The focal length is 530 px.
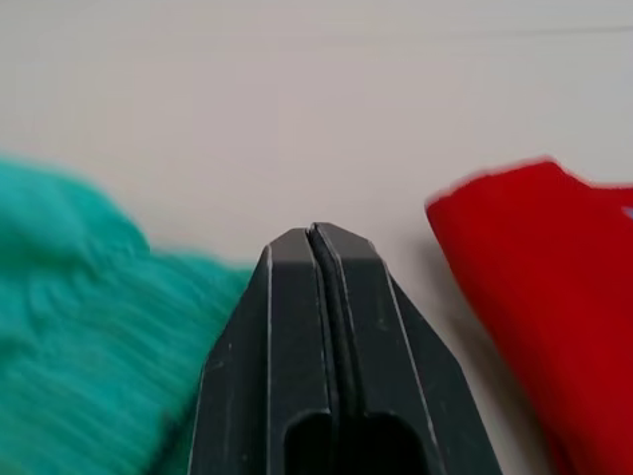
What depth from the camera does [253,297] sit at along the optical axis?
0.07m

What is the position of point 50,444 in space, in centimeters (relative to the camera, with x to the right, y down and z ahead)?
(-4.3, 3.3, 8.2)

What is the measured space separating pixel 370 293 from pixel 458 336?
5.4 cm

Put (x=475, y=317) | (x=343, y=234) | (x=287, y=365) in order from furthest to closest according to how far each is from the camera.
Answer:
(x=475, y=317) > (x=343, y=234) > (x=287, y=365)

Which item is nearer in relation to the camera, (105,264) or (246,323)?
(246,323)

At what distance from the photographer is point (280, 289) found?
0.07 metres

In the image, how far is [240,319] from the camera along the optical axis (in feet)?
0.22

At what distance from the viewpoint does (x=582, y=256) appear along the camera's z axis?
0.408 feet

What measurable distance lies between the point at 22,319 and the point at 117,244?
25 millimetres

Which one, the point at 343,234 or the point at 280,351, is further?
the point at 343,234

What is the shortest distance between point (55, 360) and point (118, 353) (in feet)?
0.04

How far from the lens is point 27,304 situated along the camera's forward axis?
4.24 inches

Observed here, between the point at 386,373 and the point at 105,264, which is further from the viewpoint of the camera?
the point at 105,264

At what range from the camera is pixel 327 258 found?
0.253 feet

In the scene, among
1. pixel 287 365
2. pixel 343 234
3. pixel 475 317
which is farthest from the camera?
pixel 475 317

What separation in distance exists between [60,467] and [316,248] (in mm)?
52

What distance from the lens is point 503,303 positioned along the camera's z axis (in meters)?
0.11

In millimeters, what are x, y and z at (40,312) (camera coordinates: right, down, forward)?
(-57, 16, 105)

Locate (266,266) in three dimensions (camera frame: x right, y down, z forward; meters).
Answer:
(-0.007, 0.004, 0.076)

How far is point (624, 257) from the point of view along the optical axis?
0.414 ft

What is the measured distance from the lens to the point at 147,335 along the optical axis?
9.8 cm
